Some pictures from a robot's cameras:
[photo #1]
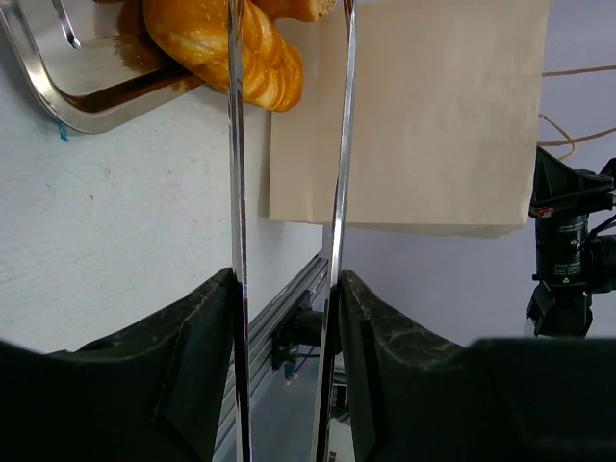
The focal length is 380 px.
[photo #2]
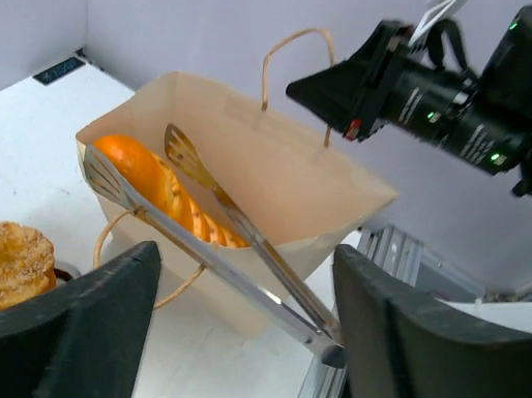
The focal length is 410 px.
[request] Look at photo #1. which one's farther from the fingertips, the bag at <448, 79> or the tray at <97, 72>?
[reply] The bag.
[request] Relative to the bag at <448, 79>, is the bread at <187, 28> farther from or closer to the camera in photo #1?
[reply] Closer.
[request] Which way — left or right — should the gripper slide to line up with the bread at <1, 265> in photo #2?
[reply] Left.
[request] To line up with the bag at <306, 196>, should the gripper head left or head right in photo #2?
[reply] Right.
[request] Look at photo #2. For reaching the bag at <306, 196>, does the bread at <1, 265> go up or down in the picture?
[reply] Up.
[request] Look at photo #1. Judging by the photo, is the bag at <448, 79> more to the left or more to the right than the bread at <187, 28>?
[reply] Right.
